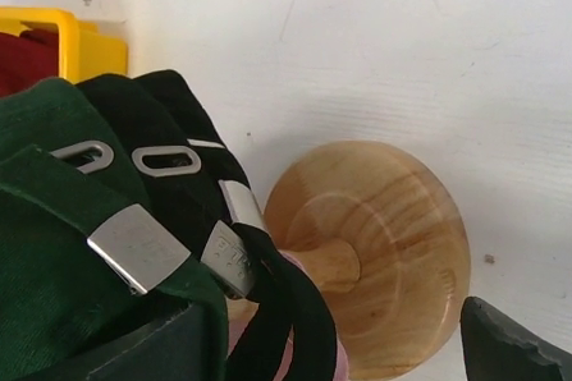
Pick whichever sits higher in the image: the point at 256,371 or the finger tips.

the finger tips

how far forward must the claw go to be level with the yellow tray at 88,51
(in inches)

~12.5 in

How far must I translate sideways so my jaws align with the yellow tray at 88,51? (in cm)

left: 22.9 cm

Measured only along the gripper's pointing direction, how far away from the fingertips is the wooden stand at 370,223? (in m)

~0.120 m

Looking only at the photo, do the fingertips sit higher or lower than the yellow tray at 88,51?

lower

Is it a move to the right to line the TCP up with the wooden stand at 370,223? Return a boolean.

true

